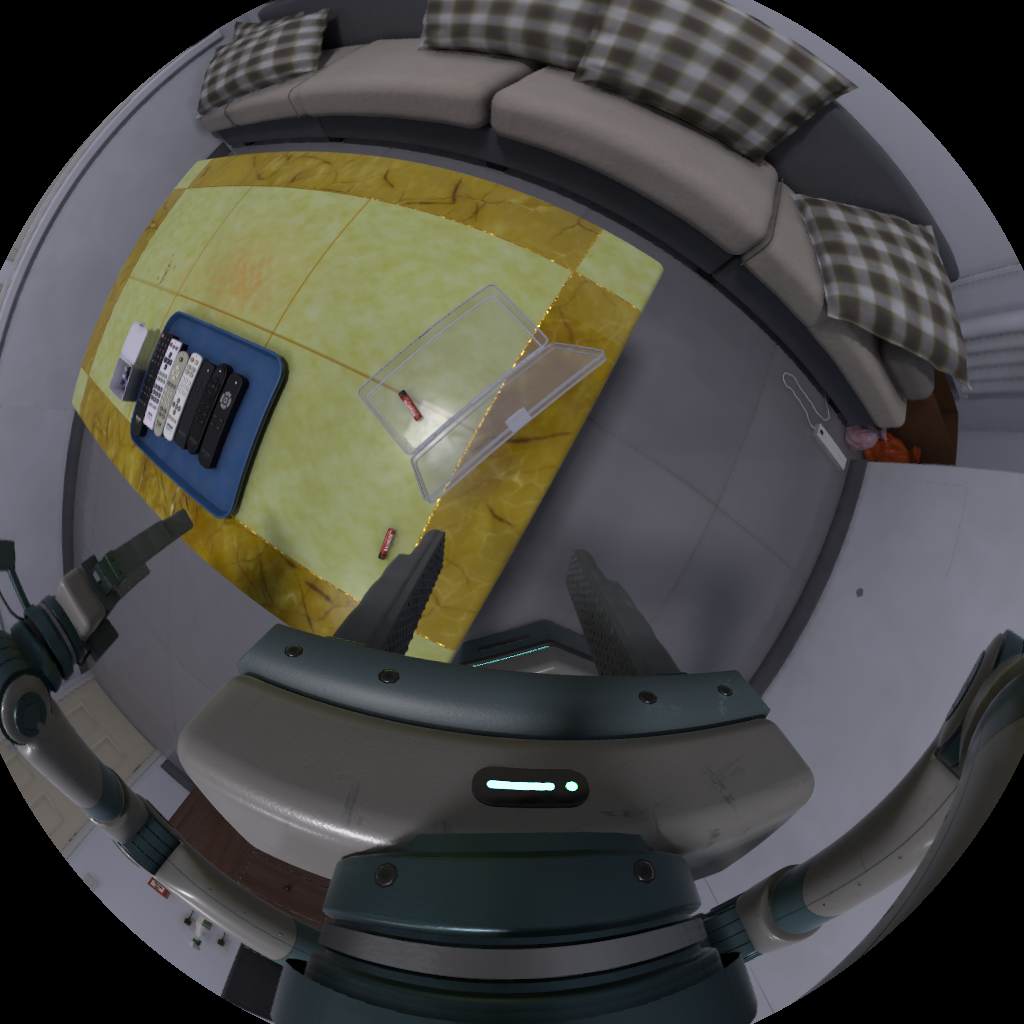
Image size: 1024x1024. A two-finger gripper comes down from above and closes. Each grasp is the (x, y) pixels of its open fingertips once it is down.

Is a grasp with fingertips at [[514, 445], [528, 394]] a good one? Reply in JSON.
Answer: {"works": true}

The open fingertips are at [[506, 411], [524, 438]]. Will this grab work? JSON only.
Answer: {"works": true}

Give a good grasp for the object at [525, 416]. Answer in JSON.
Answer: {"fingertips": [[514, 403], [537, 430]]}

